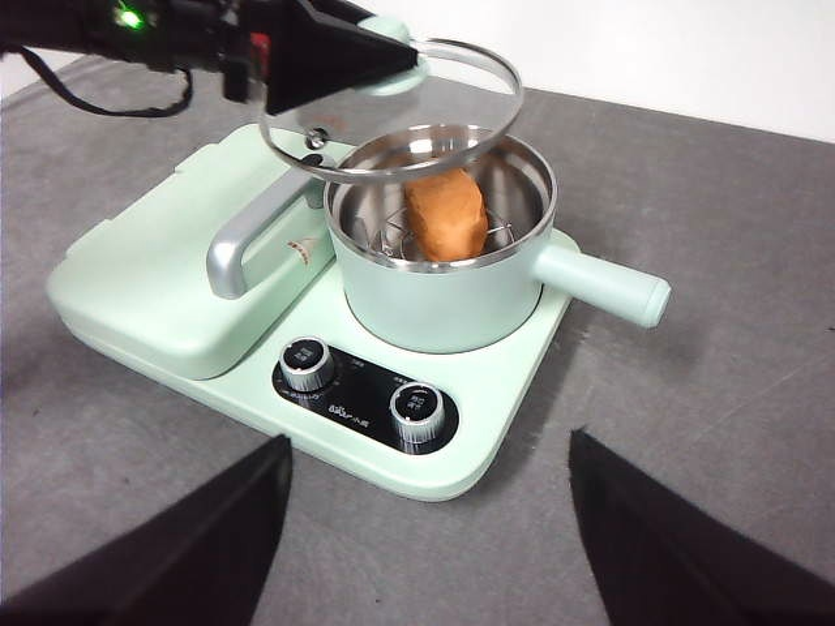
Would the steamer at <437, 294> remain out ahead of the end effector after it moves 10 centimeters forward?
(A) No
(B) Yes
B
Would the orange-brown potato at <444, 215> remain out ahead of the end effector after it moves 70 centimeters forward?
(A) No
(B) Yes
A
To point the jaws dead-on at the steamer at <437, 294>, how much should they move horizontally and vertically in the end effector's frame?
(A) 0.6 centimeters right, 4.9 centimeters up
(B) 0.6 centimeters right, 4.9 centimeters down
B
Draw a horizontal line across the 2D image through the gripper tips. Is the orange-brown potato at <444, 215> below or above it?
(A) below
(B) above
B
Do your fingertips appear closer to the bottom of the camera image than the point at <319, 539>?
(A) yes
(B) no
B
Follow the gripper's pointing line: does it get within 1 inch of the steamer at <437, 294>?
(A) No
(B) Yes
A
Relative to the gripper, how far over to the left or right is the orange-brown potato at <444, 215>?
1.0 centimeters right
